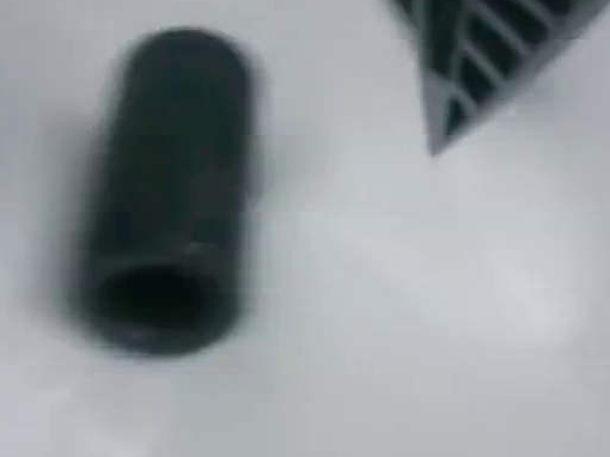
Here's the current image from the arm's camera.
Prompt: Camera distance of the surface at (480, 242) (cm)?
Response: 14.2 centimeters

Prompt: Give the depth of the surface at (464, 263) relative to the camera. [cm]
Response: 14.6 centimeters

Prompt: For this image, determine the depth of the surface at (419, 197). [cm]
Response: 13.8 centimeters

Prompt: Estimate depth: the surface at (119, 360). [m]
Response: 0.207 meters

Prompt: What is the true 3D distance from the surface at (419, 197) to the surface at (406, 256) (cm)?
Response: 1.9 centimeters

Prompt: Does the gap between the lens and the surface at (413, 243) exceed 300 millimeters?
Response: No

